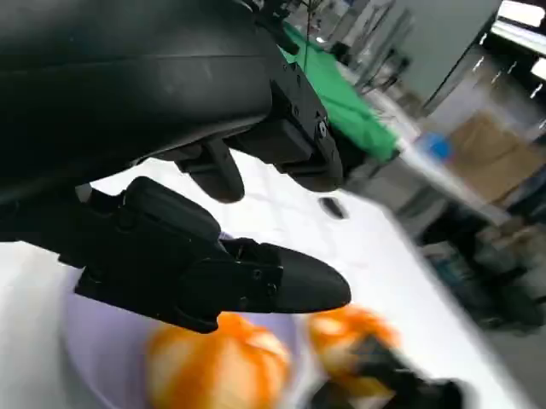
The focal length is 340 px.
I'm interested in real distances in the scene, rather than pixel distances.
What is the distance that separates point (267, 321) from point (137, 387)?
131mm

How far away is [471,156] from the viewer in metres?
1.105

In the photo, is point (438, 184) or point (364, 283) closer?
point (364, 283)

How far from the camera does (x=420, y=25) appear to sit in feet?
4.036

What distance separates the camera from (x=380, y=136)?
34.60 inches

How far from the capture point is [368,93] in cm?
138.9

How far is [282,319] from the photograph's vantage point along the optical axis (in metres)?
0.333

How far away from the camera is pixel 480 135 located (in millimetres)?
1074

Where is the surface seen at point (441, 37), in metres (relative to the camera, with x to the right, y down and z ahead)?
(0.557, -0.574, 1.130)

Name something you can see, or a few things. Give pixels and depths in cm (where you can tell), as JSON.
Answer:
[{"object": "plate", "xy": [85, 341], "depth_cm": 23.2}, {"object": "roll", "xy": [217, 367]}]

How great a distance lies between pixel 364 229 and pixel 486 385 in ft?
0.952

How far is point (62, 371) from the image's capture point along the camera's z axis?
0.218 meters

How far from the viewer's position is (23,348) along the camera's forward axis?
21.7cm

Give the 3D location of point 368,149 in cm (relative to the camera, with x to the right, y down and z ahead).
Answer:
(23.7, -14.9, 88.3)

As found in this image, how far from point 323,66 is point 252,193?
86.2 cm

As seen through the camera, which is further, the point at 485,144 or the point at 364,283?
the point at 485,144

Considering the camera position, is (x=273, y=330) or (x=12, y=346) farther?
(x=273, y=330)

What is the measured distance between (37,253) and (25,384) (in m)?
0.105
